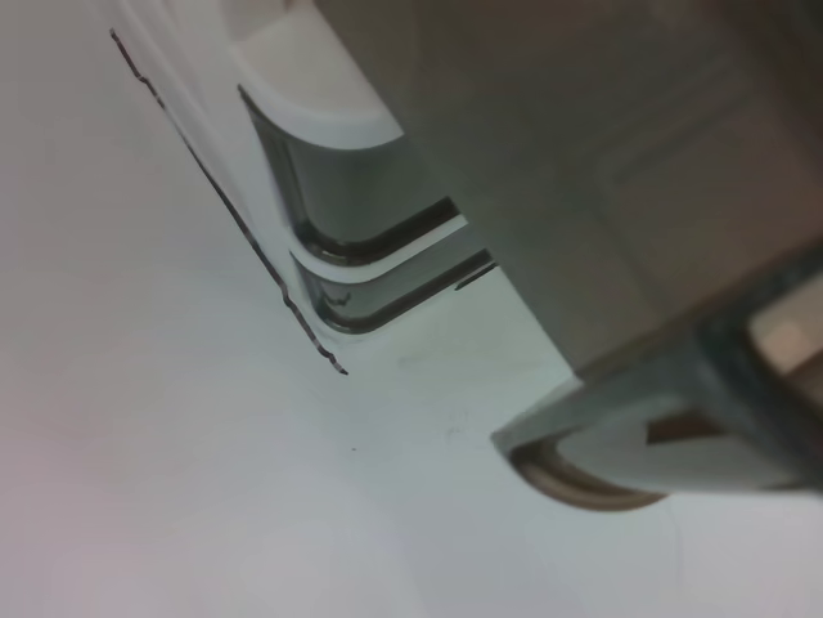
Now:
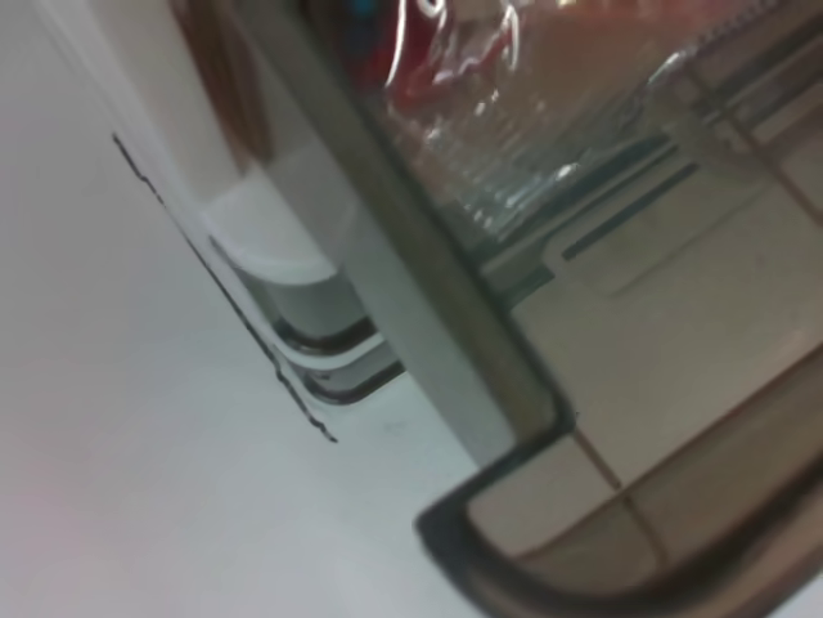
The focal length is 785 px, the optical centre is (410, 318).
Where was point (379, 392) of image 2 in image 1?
[395, 322]
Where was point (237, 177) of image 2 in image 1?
[282, 10]
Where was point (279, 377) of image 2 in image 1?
[287, 303]
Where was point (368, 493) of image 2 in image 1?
[378, 429]
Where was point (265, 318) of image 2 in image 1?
[286, 219]
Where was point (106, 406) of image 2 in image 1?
[97, 325]
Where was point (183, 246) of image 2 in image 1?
[185, 156]
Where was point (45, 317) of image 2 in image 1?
[33, 227]
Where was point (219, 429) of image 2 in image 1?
[220, 355]
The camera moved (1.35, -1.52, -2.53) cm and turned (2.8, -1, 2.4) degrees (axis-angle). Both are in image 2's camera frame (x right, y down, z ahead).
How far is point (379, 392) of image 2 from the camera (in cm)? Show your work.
Same point in image 1: (395, 322)
Lens distortion: small
With the camera's turn undone = (395, 322) rotated by (-2.8, 1, -2.4) degrees = (410, 361)
Parallax in x = 410 - 379 = 31 px
Pixels from centre = 410 - 410 = 0 px
Depth = (focal length · move right - pixels from centre · move ahead) / parallax = (785 · 1.35 - 0 · (-2.53)) / 31 = (1059.75 - 0) / 31 = 1059.75 / 31 = 34.2 cm
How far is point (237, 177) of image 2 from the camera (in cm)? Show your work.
Same point in image 1: (282, 10)
Lens distortion: small
With the camera's turn undone = (282, 10) rotated by (-2.8, 1, -2.4) degrees = (286, 59)
Parallax in y = 59 - 177 = -118 px
Pixels from centre = 59 - 318 = -259 px
Depth = (focal length · move down - pixels from centre · move ahead) / parallax = (785 · (-1.52) - (-259) · (-2.53)) / (-118) = (-1193.2 - 655.27) / (-118) = -1848.47 / (-118) = 15.7 cm
